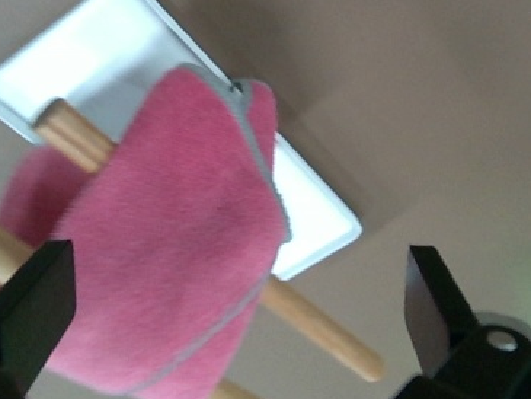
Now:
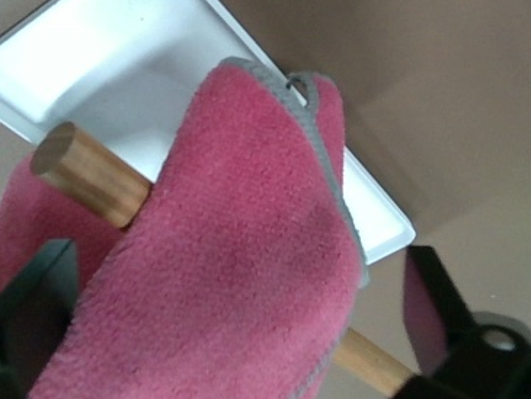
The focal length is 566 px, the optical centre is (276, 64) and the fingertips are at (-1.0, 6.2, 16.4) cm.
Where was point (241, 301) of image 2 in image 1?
[182, 232]
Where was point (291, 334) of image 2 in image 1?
[223, 264]
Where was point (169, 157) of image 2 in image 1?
[128, 126]
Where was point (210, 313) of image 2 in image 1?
[158, 238]
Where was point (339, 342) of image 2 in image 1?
[265, 281]
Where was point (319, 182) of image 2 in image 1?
[244, 151]
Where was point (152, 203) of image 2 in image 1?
[114, 153]
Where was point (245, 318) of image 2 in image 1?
[185, 245]
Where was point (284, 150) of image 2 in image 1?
[215, 125]
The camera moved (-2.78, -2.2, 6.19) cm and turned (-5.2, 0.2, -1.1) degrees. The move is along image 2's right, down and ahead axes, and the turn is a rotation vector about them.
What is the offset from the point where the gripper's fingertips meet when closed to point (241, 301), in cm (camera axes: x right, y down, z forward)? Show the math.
In image 1: (182, 232)
Lens distortion: small
With the camera's turn undone = (182, 232) rotated by (5.2, -0.2, 1.1) degrees = (179, 176)
Disparity in y = 176 - 301 = -125 px
Pixels from centre = 176 - 64 = 112 px
Depth = (focal length * move down - pixels from centre * move ahead) / disparity = (566 * (-2.2) - 112 * 6.19) / (-125) = (-1245.2 - 693.28) / (-125) = -1938.48 / (-125) = 15.5 cm
Right of the camera = (x - centre x) * depth / focal length = (241 - 276) * 15.5 / 566 = -1.0 cm
Down from the camera = (y - centre y) * depth / focal length = (301 - 64) * 15.5 / 566 = 6.5 cm
From the fingertips = (right, down, depth) - fingertips = (-1.0, 6.5, 15.5) - (-1.0, 6.2, 16.4) = (0.0, 0.3, -0.9) cm
If I closed now, would that point be between the fingertips? yes
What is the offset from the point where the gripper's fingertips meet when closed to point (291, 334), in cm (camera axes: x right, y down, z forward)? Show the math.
In image 1: (223, 264)
Lens distortion: small
With the camera's turn undone = (223, 264) rotated by (5.2, -0.2, 1.1) degrees = (219, 207)
Disparity in y = 207 - 334 = -127 px
Pixels from centre = 207 - 64 = 143 px
Depth = (focal length * move down - pixels from centre * move ahead) / disparity = (566 * (-2.2) - 143 * 6.19) / (-127) = (-1245.2 - 885.17) / (-127) = -2130.37 / (-127) = 16.8 cm
Right of the camera = (x - centre x) * depth / focal length = (291 - 276) * 16.8 / 566 = 0.4 cm
Down from the camera = (y - centre y) * depth / focal length = (334 - 64) * 16.8 / 566 = 8.0 cm
From the fingertips = (right, down, depth) - fingertips = (0.4, 8.0, 16.8) - (-1.0, 6.2, 16.4) = (1.4, 1.8, 0.4) cm
If I closed now, would that point be between the fingertips? no
